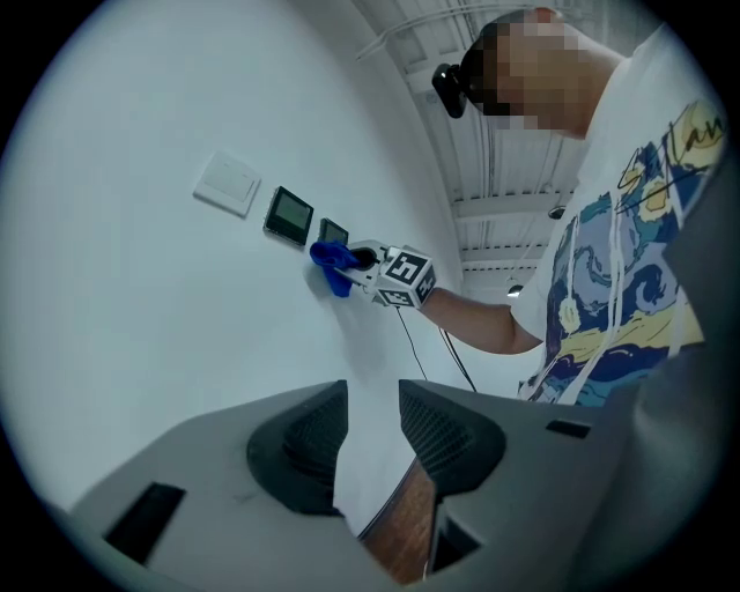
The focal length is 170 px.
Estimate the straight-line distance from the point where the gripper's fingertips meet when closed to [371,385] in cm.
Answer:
46.1

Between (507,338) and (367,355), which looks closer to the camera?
(507,338)

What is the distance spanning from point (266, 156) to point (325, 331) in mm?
382

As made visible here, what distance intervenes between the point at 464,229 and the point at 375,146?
3.08m

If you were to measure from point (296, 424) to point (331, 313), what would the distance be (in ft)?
1.15

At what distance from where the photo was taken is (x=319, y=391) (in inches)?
3.05

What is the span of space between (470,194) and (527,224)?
4.865 ft

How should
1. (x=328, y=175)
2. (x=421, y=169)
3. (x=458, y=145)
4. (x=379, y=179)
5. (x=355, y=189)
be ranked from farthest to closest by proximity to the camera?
1. (x=458, y=145)
2. (x=421, y=169)
3. (x=379, y=179)
4. (x=355, y=189)
5. (x=328, y=175)

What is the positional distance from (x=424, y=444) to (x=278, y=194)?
1.266ft

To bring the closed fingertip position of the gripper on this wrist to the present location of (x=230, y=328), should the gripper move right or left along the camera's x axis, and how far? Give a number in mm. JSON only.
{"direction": "left", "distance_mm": 217}

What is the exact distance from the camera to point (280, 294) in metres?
0.29

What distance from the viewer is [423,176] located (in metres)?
1.30

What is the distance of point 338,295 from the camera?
15.26 inches

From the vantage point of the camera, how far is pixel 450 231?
2385mm

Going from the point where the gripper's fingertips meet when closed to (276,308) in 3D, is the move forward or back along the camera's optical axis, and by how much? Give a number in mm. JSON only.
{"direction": "forward", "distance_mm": 176}

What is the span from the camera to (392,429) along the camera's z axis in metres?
0.61

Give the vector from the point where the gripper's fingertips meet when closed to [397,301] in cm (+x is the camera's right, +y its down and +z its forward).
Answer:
(3.7, -4.3, 18.7)

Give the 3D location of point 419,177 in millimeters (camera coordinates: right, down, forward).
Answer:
(370, -906, 1170)

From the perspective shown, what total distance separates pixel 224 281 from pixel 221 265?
0.03 meters

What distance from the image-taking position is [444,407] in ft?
0.20

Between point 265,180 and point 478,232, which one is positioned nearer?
point 265,180

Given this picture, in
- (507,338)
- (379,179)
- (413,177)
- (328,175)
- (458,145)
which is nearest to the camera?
(507,338)

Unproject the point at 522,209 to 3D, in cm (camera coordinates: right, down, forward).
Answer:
(216.3, -122.3, 189.0)

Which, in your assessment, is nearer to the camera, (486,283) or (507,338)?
(507,338)

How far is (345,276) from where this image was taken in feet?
1.13

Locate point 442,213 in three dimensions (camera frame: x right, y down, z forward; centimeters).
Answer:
(89.1, -102.5, 198.2)

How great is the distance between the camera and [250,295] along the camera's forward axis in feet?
0.81
